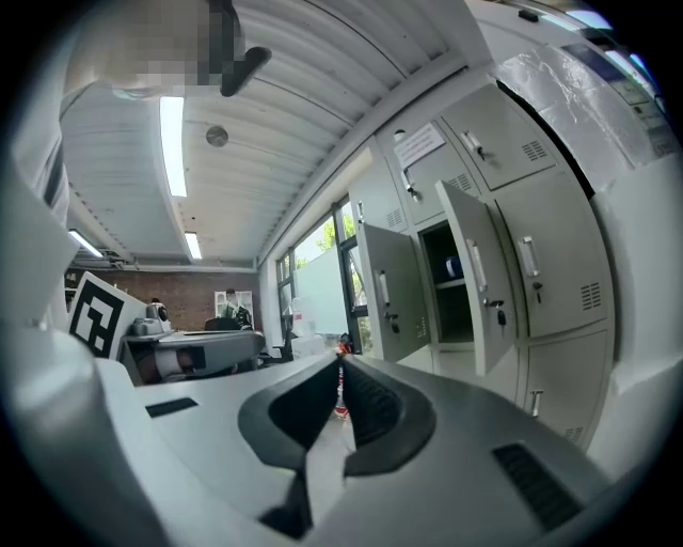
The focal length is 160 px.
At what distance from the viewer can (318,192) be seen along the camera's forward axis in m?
2.045

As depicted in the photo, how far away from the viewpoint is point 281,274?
152.18 inches

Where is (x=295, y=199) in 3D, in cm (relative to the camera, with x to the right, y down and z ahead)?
(-79.2, -119.8, 237.2)

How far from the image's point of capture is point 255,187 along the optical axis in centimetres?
195.8

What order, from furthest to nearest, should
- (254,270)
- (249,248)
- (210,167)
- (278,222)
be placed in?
1. (254,270)
2. (249,248)
3. (278,222)
4. (210,167)

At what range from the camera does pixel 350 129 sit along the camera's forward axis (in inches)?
55.63

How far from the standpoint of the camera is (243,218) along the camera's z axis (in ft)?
8.297

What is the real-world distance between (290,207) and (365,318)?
6.865 ft

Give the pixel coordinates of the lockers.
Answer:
[534, 266]

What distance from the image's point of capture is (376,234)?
0.482 m

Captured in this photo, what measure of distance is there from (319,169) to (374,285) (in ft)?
6.623

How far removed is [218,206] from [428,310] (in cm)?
303.7

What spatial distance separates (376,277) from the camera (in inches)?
17.16

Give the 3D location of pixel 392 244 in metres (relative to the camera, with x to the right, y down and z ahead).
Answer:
(0.158, -0.100, 0.516)

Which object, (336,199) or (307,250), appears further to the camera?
(307,250)

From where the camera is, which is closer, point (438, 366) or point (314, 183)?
point (438, 366)

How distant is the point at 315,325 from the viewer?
1734mm

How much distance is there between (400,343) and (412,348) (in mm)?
64
